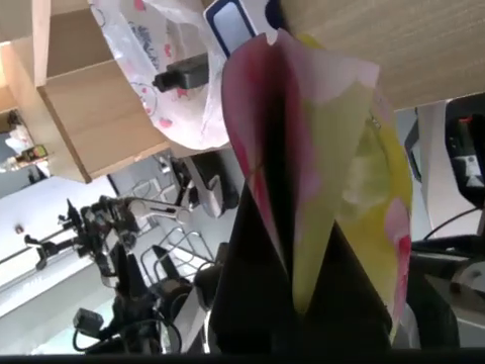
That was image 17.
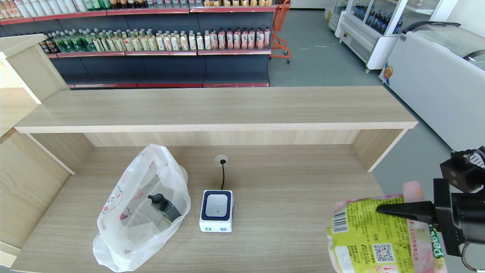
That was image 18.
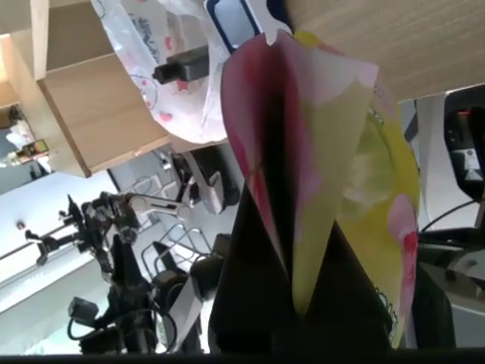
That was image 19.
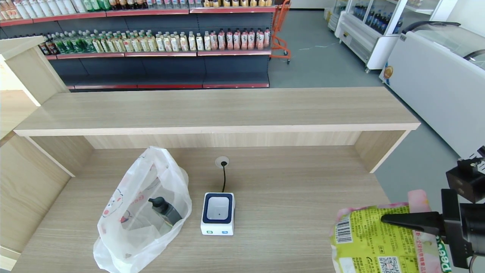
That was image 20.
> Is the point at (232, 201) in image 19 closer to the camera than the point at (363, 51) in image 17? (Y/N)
N
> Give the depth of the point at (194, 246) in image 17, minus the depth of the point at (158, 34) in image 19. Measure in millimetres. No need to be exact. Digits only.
3081
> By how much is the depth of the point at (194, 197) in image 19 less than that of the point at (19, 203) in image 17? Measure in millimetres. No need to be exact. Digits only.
2051
